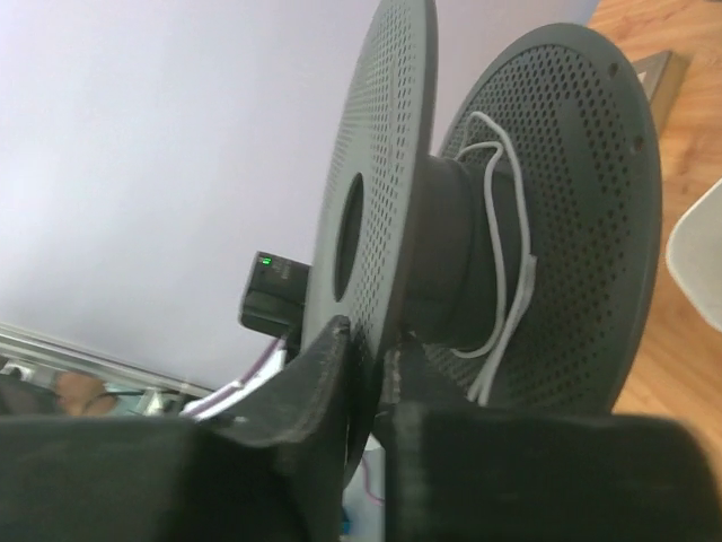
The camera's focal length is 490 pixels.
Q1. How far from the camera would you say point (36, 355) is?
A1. 775 mm

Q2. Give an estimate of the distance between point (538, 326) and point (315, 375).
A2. 100 mm

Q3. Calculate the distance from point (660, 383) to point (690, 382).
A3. 26 mm

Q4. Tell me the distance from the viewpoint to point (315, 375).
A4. 97 mm

